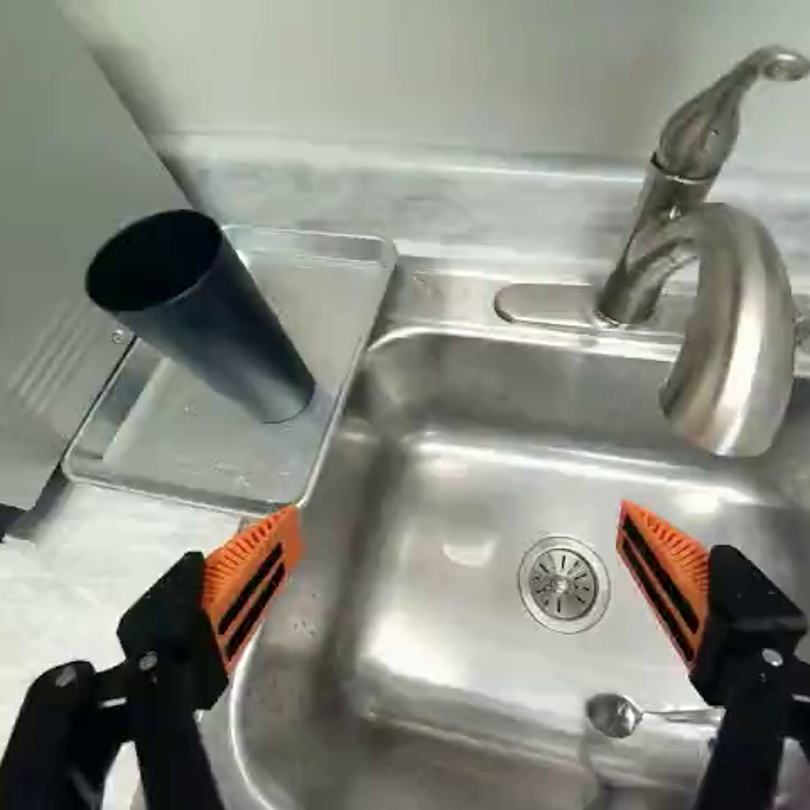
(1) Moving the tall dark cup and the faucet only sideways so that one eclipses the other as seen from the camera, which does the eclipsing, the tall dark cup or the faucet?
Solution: the faucet
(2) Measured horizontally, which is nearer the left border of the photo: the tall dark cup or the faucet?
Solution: the tall dark cup
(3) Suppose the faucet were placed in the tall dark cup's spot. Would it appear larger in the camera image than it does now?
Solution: no
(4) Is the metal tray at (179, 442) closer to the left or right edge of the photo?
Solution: left
